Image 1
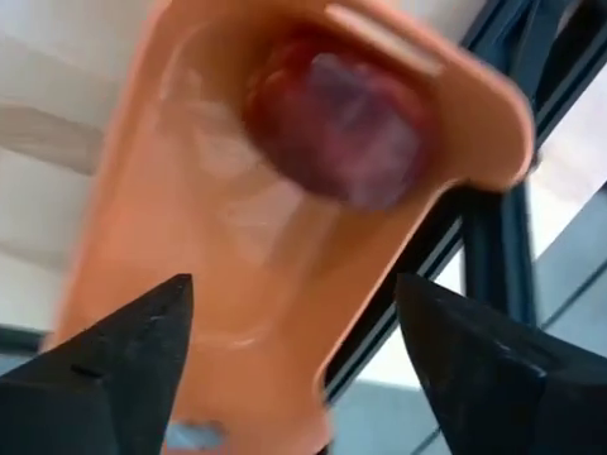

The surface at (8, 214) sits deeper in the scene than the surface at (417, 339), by 8.6 cm.
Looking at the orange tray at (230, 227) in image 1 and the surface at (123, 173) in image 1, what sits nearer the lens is the surface at (123, 173) in image 1.
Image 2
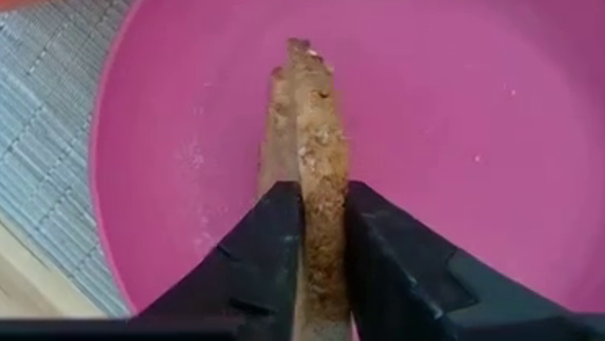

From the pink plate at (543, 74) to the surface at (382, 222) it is 11.8 cm.
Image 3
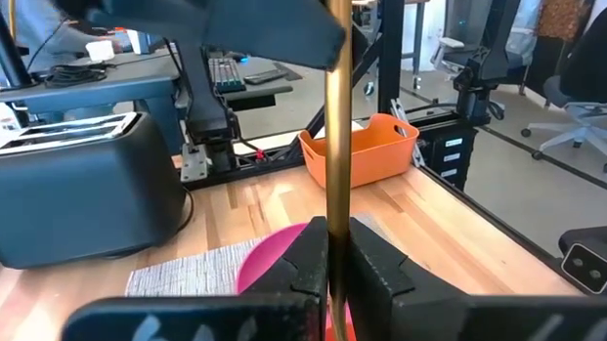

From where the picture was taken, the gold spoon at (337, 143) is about 8.6 cm away.
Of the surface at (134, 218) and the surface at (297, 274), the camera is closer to the surface at (297, 274).
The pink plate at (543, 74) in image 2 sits 17.5 cm from the camera.
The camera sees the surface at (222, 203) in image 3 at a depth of 57.5 cm.
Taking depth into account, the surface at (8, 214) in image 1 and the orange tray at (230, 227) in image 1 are 10.9 cm apart.
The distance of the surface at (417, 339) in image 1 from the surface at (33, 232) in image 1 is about 18.9 cm.
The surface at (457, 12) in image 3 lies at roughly 309.7 cm from the camera.
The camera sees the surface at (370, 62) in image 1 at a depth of 14.1 cm.
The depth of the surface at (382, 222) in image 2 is 8.6 cm.
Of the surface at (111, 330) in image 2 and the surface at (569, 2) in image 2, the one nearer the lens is the surface at (111, 330) in image 2.
